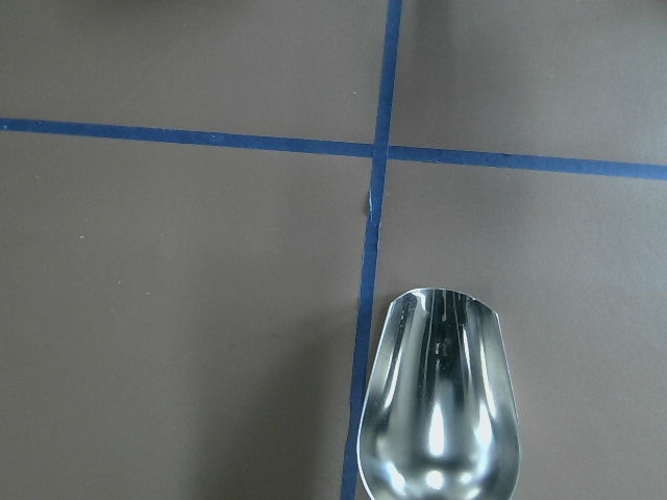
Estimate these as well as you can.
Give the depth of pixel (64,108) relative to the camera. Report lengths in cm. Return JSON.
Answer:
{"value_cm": 36.9}
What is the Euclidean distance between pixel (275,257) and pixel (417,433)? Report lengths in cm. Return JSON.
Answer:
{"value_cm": 15.3}
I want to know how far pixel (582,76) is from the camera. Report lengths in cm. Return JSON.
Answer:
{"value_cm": 34.2}
